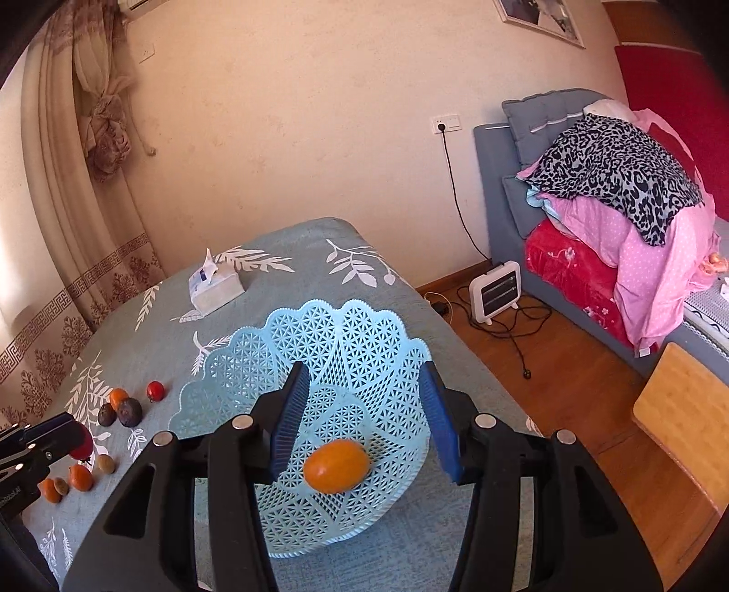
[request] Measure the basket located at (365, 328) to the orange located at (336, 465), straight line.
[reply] 11.8 cm
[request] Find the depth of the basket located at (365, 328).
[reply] 23.8 cm
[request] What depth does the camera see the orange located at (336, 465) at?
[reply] 15.0 cm
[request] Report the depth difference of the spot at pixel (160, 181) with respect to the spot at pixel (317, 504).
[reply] 78.6 cm
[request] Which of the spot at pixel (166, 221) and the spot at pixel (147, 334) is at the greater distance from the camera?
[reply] the spot at pixel (166, 221)
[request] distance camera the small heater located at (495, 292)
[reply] 121.4 cm
